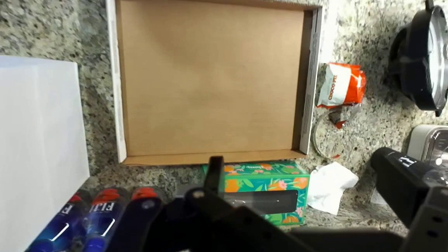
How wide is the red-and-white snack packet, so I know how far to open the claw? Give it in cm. 9.3 cm.
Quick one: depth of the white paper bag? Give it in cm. 39.3 cm.
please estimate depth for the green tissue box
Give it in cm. 58.6 cm.
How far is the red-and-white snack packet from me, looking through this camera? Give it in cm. 61.6 cm.
